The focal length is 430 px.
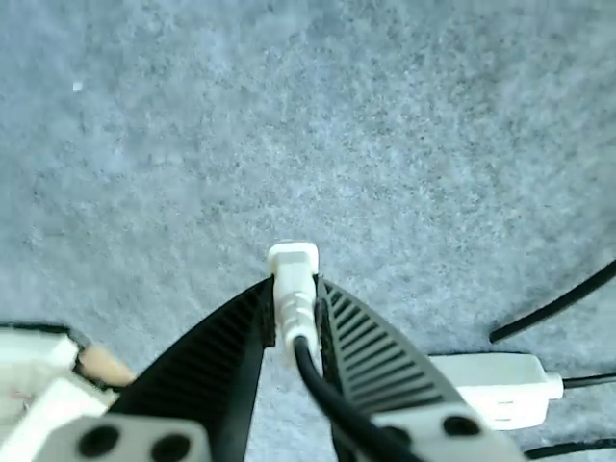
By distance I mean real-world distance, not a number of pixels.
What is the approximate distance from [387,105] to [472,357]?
119mm

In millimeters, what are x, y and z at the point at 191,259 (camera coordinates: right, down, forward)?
(-50, 12, 187)

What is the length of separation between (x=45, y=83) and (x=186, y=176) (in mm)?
56

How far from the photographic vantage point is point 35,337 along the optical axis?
0.232 meters

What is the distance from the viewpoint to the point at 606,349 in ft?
0.576

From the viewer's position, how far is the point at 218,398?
0.278ft

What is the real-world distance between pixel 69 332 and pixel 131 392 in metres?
0.175

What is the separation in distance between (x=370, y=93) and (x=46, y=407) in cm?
22.4

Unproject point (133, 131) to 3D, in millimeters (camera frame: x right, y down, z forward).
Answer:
(-63, -36, 157)

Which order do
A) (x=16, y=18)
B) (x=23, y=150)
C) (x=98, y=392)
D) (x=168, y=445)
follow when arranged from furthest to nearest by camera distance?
(x=98, y=392) → (x=23, y=150) → (x=16, y=18) → (x=168, y=445)

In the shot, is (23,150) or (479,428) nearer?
(479,428)

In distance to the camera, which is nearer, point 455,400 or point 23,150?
point 455,400

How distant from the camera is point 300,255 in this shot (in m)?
0.136

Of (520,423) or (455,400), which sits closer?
(455,400)

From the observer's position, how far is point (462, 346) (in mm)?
189

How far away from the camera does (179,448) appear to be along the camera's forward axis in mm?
73

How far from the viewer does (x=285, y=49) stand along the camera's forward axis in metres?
0.132

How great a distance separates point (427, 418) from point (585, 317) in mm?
125

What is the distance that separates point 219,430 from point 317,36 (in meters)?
0.108

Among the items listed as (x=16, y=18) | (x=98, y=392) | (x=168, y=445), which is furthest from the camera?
(x=98, y=392)

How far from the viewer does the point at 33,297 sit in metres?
0.219

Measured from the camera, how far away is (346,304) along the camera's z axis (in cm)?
11.8

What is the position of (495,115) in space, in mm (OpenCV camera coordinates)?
(57, -36, 132)
